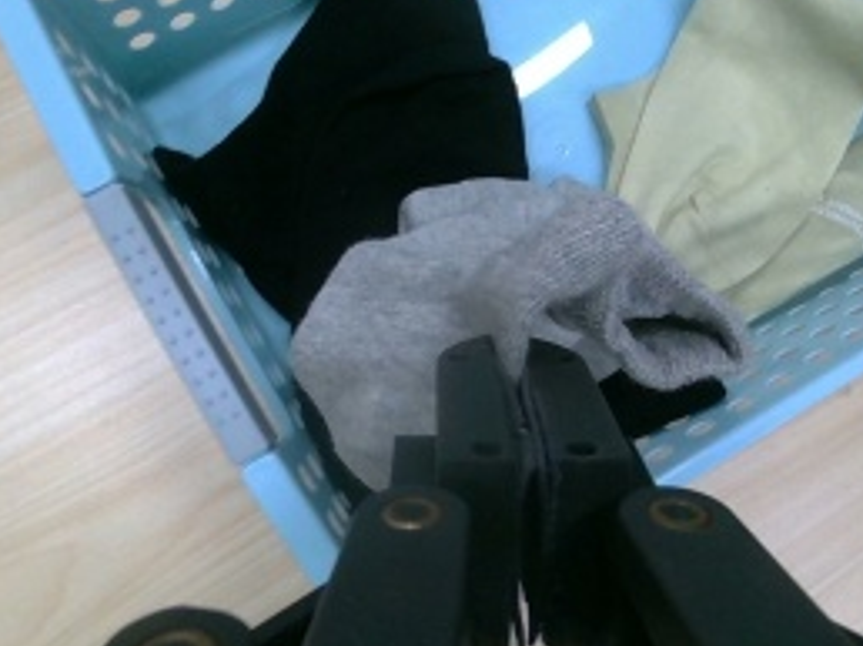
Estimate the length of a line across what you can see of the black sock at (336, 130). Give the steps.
Actual size ≈ 12.1 cm
Endpoints: (198, 220), (484, 34)
Size in the image = √((484 - 198)² + (220 - 34)²) = 341 px
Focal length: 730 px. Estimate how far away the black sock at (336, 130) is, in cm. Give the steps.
Depth = focal length × actual size / size in the image = 730 × 12.1 / 341 = 25.9 cm
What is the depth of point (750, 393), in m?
0.224
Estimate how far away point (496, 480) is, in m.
0.079
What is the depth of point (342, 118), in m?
0.251
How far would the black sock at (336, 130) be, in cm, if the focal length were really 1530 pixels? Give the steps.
Depth = focal length × actual size / size in the image = 1530 × 12.1 / 341 = 54.3 cm
